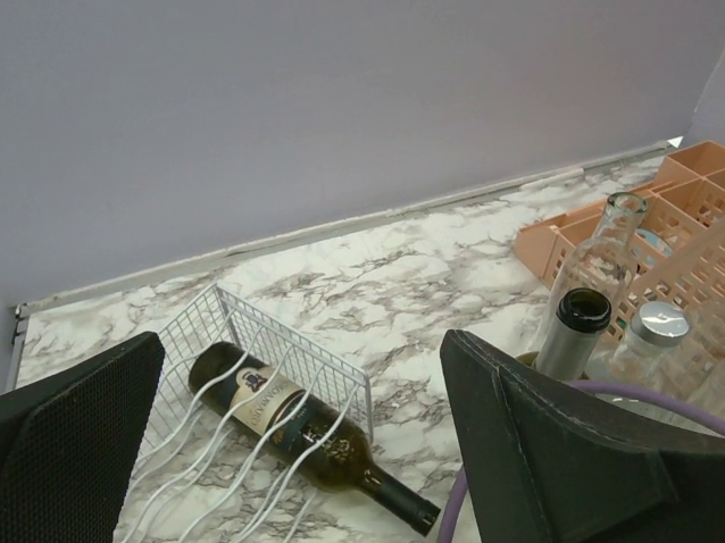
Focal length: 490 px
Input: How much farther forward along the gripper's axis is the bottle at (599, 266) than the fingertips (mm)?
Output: About 200 millimetres.
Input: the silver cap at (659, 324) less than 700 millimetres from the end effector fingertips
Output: Yes.
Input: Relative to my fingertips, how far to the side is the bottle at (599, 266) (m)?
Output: Right: 0.249 metres.
